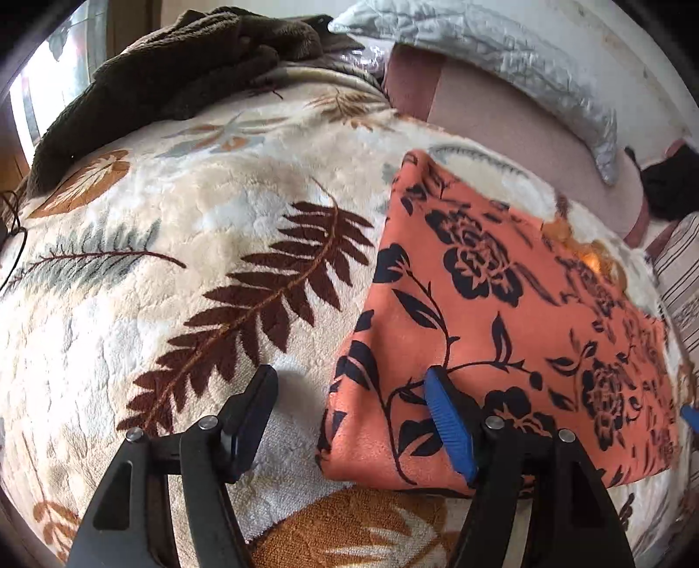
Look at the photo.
<question>Say how far the leaf-print blanket located at (153,285) is from the orange flowered garment located at (503,306). Answer in millimetres. Leave out the unit.</question>
<answer>208</answer>
<question>Camera-to-leaf-print blanket located at (153,285) range, in millimetres? Leave out the unit.</question>
<answer>124</answer>
<question>Find the depth of point (347,139). Answer in millimetres. Leave out the unit.</question>
<answer>267</answer>
<question>What is the Euclidean distance between point (274,305) and point (175,325), in millimetres? Leave out the unit.</question>
<answer>55</answer>
<question>Tell me the distance from the viewpoint to the orange flowered garment located at (503,306). Answer in millimetres. Leave out the unit.</question>
<answer>145</answer>
<question>What depth does the camera see point (385,346) at, in millimetres? Leave out the unit.</question>
<answer>115</answer>
<question>Which one is less deep in the scene, point (142,232) or point (175,325)?</question>
<answer>point (175,325)</answer>
<question>What's the range from the camera to point (394,332), in millimetres? Leave out the unit.</question>
<answer>119</answer>
